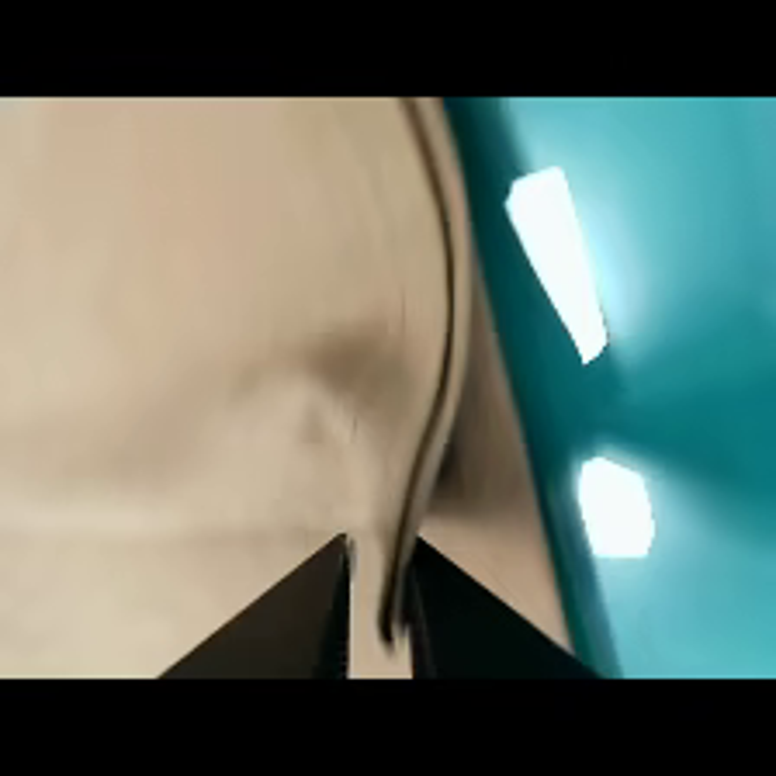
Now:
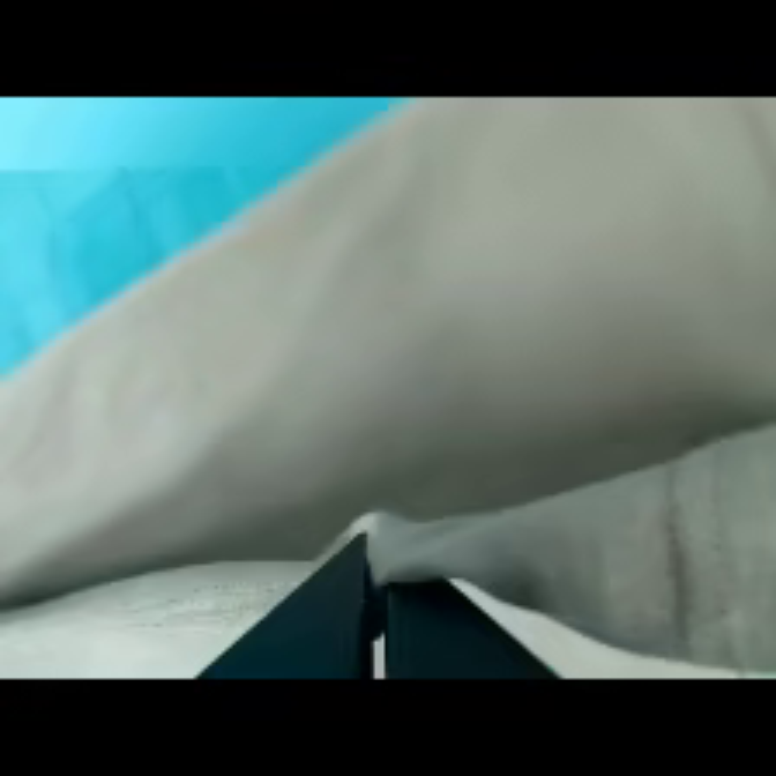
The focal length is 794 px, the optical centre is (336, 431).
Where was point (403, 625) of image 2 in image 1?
on the gripper
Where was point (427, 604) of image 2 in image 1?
on the gripper
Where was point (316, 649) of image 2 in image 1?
on the gripper
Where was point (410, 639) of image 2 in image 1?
on the gripper
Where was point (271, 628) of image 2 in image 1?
on the gripper
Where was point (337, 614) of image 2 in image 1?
on the gripper
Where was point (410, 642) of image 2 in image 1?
on the gripper
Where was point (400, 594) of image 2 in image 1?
on the gripper
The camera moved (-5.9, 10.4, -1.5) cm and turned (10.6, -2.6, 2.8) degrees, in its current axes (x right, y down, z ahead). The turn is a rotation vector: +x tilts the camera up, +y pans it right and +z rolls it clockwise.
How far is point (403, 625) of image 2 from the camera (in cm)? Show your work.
Same point in image 1: it moves with the camera, so can't triangulate
Depth ≈ 14.8 cm
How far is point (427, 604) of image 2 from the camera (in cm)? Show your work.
Same point in image 1: it moves with the camera, so can't triangulate
Depth ≈ 15.1 cm
